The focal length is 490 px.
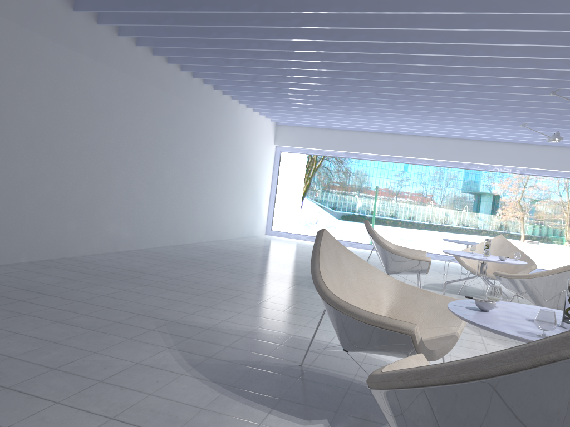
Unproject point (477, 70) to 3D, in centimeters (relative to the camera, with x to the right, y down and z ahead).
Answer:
(209, -155, 535)

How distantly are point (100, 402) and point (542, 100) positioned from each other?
610 cm

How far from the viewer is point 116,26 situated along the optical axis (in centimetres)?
543

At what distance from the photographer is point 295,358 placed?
2787mm

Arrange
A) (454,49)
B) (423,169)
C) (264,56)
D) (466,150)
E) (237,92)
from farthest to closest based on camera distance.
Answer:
(423,169) > (466,150) > (237,92) > (264,56) > (454,49)

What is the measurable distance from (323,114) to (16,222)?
5.88m

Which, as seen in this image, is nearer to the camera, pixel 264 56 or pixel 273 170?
pixel 264 56

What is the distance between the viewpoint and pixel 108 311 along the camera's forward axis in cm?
330

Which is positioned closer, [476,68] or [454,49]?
[454,49]

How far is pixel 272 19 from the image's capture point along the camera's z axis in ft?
15.0

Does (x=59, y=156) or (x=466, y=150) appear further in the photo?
(x=466, y=150)

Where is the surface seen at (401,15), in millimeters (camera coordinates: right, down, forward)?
(994, -1694, 4226)

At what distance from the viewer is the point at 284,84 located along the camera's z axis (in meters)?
7.10

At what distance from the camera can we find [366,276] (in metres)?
2.73

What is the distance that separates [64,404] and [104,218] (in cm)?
400

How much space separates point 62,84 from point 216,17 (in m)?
1.63

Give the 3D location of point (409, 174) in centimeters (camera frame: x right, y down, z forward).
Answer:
(297, -92, 1174)

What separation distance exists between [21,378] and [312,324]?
201cm

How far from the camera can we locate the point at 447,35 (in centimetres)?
445

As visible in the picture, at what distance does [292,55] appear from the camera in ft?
18.4

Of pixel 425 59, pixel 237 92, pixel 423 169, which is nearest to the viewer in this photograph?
pixel 425 59

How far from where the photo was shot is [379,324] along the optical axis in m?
1.96

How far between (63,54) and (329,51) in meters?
2.63
